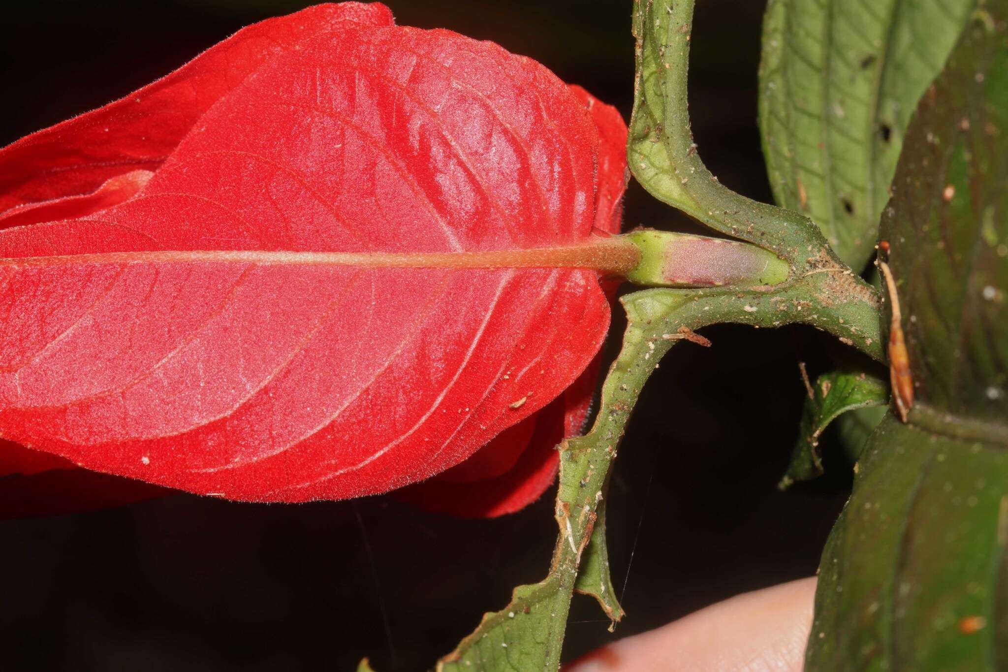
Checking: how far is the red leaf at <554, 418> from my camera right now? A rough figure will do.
Approximately 10 cm.

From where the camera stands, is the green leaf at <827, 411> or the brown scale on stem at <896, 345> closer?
The brown scale on stem sits closer.

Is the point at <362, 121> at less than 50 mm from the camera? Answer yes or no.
No.

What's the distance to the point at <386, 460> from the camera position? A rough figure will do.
It's about 9 cm away.

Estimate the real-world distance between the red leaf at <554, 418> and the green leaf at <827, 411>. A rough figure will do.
Just about 2 cm.

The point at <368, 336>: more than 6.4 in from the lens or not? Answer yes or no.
No.

